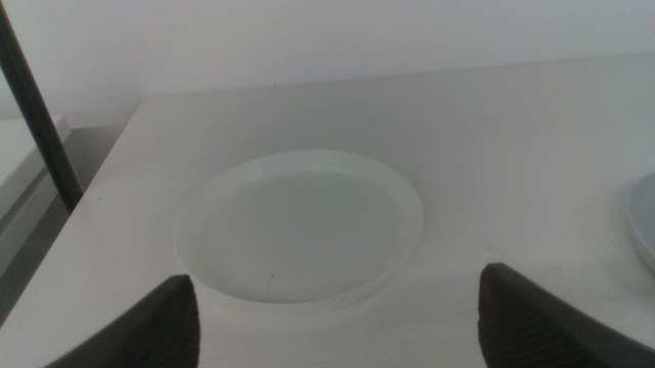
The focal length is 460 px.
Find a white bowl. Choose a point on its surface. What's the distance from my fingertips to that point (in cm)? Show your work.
Where the fingertips would meet: pixel (347, 297), depth ≈ 11.9 cm
White bowl: pixel (298, 227), depth ≈ 36.7 cm
Forward = object depth - fingertip depth = 36.7 - 11.9 = 24.8 cm
Right of the fingertips ≈ -3.1 cm
Down from the fingertips ≈ 0.4 cm
Total distance = sqrt(forward^2 + right^2 + down^2) = sqrt(24.8^2 + (-3.1)^2 + 0.4^2) = 25.0 cm
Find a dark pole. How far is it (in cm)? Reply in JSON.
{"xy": [40, 107], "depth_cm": 38.6}
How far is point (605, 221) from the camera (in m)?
0.348
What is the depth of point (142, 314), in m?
0.093
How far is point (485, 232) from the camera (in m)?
0.350
